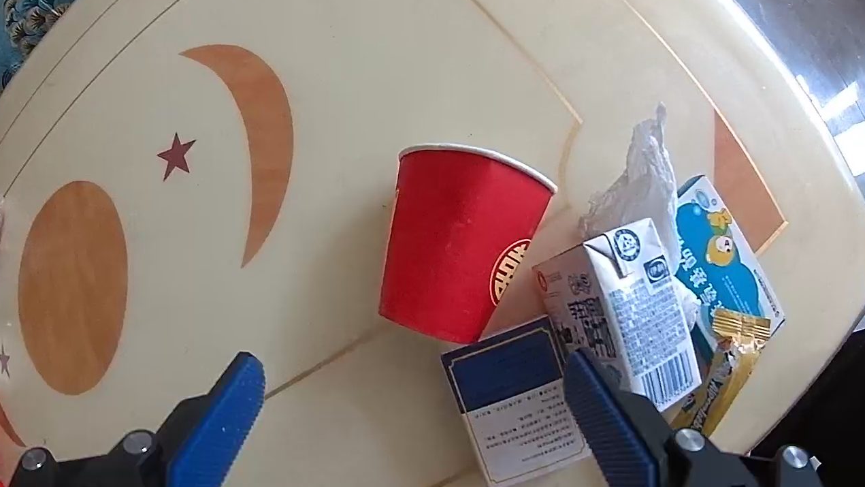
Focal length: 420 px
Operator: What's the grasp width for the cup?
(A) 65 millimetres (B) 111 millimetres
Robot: (A)
